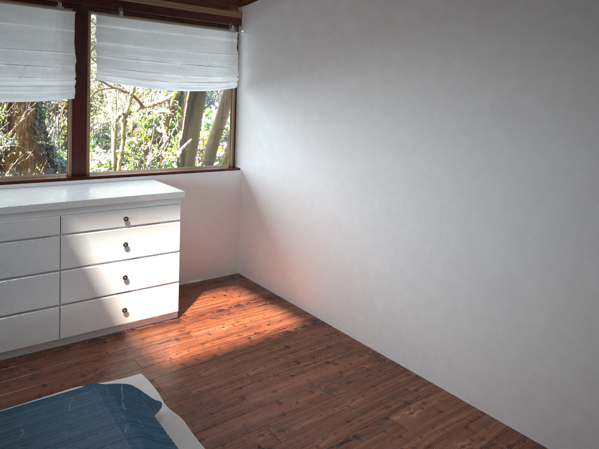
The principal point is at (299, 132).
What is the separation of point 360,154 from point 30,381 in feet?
7.26

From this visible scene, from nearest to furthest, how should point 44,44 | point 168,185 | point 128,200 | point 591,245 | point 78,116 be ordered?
point 591,245 → point 128,200 → point 44,44 → point 78,116 → point 168,185

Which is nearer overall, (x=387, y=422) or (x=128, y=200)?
(x=387, y=422)

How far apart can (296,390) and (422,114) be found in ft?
5.31

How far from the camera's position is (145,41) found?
386cm

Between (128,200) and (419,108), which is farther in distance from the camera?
(128,200)

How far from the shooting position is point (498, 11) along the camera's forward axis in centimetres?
246

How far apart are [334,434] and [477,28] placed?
2.05 metres

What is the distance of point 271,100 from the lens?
403cm

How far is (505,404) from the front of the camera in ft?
8.05

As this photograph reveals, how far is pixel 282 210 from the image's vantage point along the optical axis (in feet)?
12.9

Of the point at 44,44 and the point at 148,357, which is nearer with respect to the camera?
the point at 148,357

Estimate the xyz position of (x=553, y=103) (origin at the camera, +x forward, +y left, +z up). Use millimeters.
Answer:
(2257, -1124, 127)

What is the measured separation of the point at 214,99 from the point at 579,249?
298 cm

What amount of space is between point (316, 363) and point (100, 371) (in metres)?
1.20

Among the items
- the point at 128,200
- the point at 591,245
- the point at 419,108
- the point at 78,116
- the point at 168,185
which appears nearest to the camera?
the point at 591,245

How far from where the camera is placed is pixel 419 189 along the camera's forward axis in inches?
112

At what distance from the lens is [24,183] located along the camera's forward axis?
3.40 metres

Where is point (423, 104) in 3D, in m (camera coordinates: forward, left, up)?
(2.83, -0.69, 0.15)

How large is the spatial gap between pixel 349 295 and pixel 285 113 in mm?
1399

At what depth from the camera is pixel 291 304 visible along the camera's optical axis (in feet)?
12.5

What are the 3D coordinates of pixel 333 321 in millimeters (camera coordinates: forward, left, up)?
(3454, -228, -1282)

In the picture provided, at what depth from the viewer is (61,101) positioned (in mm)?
3603
